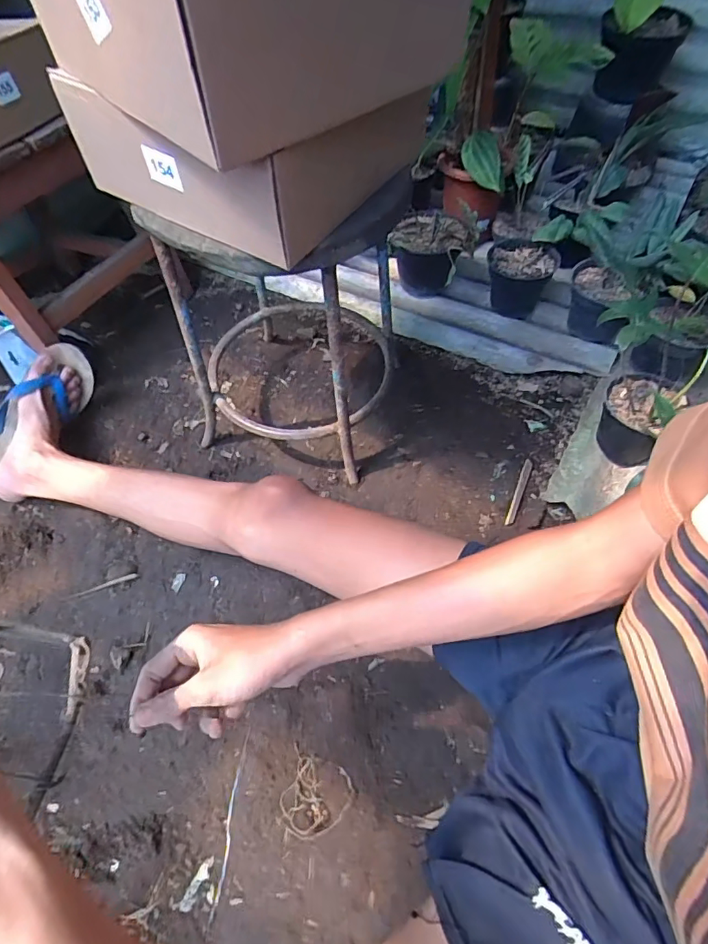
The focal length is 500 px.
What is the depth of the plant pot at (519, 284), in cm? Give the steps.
Edge pixels: (523, 239), (523, 320)
Real span ≈ 15.4 cm
Apparent span = 320 − 239 = 81 px
Depth = focal length × real span ÷ apparent span = 500 × 15.4 ÷ 81 = 95.1 cm
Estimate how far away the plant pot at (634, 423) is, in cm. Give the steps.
Edge pixels: (650, 377), (616, 466)
Real span ≈ 14.5 cm
Apparent span = √((650 − 616)² + (466 − 377)²) = 95 px
Depth = focal length × real span ÷ apparent span = 500 × 14.5 ÷ 95 = 76.3 cm
